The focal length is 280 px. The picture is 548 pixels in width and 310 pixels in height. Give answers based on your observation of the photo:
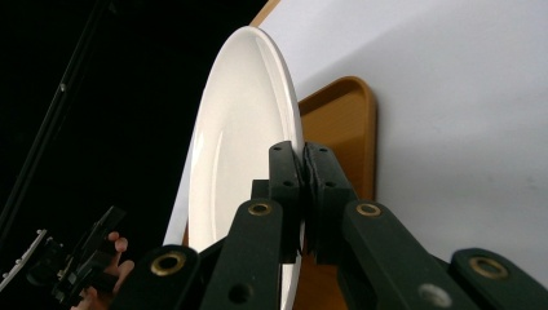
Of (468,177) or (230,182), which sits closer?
(468,177)

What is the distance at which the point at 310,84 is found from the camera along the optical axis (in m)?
0.28

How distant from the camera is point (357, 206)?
0.07 metres

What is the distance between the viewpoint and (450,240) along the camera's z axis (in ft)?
0.41

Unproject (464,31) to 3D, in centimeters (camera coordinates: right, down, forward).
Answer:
(10.5, -6.8, 15.3)

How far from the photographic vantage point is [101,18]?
1.15m

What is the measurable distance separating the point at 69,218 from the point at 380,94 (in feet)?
4.15

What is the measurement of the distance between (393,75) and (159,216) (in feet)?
3.97

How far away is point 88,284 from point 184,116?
98.5cm

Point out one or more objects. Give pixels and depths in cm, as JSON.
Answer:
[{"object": "plate", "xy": [242, 149], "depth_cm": 21.2}]

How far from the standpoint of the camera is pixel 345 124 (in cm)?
21.4

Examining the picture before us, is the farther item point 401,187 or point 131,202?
point 131,202

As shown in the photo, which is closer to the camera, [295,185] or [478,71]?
[295,185]

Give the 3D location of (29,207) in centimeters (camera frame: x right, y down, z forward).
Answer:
(-89.9, 19.4, 102.6)

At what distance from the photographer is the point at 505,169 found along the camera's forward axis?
0.382ft

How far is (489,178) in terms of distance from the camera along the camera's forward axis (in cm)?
12.1

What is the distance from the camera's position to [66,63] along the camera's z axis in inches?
43.69
